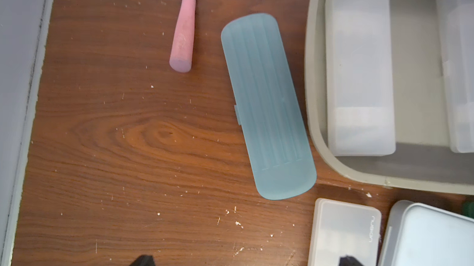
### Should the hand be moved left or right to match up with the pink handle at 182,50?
Left.

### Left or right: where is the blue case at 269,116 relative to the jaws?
Right.

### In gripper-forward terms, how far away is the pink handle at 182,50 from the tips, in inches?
Approx. 8.1 inches.

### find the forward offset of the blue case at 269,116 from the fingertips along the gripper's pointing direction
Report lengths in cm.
Approx. 18.0 centimeters.

